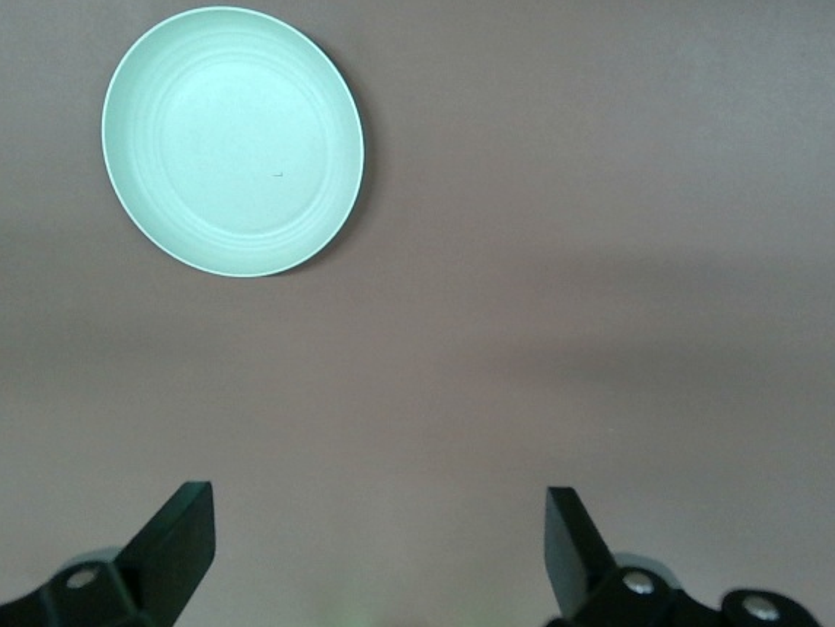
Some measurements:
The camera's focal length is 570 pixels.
Q: Is the plate's width under 50 cm?
[a] Yes [b] No
A: [a] Yes
